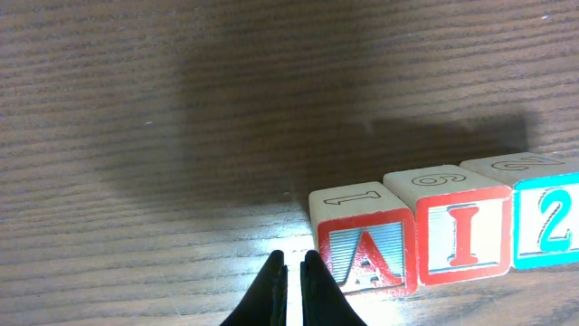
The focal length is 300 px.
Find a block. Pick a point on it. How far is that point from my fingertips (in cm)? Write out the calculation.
Where the fingertips would meet: pixel (288, 267), depth ≈ 9.5 cm
Block: pixel (363, 220), depth ≈ 8.8 cm
Forward = object depth − fingertip depth = 8.8 − 9.5 = -0.7 cm
Right of the fingertips ≈ 2.2 cm
Down from the fingertips ≈ -1.7 cm
Straight-line distance = √(forward² + right² + down²) = √((-0.7)² + 2.2² + (-1.7)²) = 2.9 cm
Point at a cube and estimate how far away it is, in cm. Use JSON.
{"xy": [541, 177], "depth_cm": 8.8}
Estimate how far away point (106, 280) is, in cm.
12.2
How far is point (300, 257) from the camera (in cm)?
12.3
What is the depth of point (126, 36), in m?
0.10
